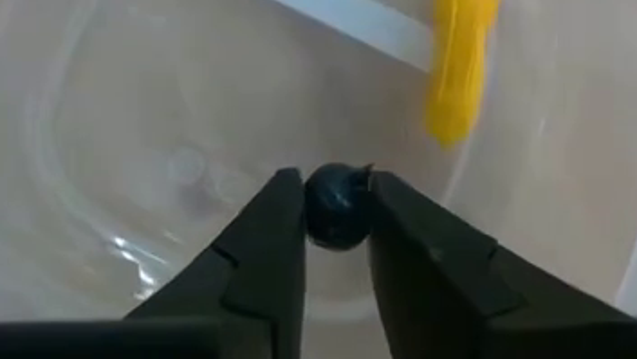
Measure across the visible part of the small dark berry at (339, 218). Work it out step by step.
Actual span ≈ 1.5 cm
Endpoints: (339, 165), (339, 249)
Span in the image = 249 - 165 = 84 px
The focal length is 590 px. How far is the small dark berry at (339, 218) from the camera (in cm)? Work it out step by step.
Depth = focal length * actual span / span in the image = 590 * 1.5 / 84 = 10.5 cm
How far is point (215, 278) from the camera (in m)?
0.067
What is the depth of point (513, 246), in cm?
15.2
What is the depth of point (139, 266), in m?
0.142
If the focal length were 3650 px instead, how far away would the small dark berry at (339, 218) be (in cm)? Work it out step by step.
Depth = focal length * actual span / span in the image = 3650 * 1.5 / 84 = 65.2 cm
